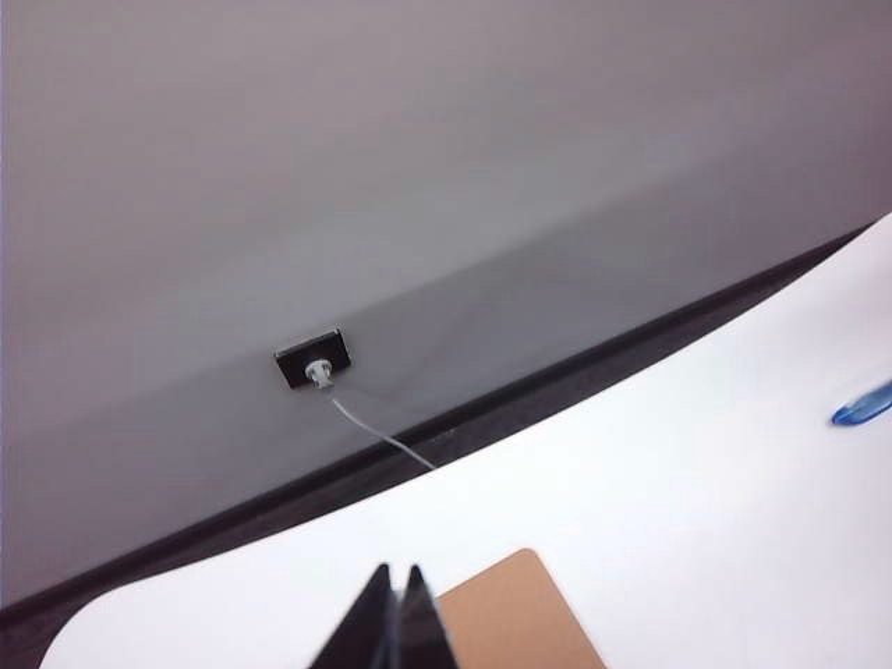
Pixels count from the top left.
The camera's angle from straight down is 36 degrees.
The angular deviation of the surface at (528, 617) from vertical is 88 degrees.
